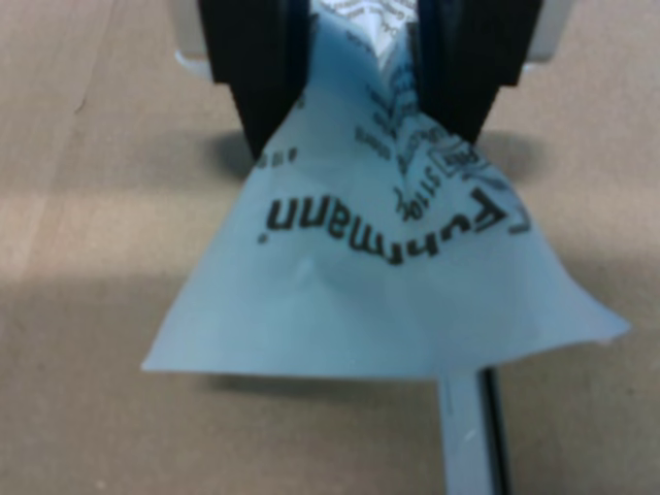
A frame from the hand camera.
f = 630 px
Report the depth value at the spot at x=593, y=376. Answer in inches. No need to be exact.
Roughly 4 in.

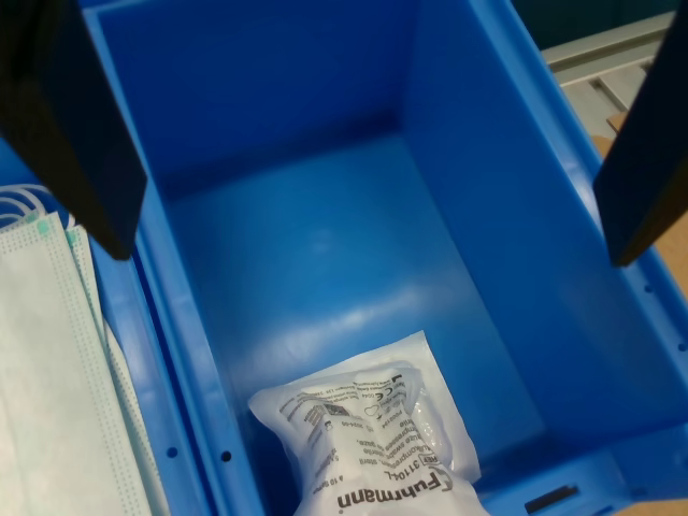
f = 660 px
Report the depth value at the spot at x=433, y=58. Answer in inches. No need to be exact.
Roughly 12 in.

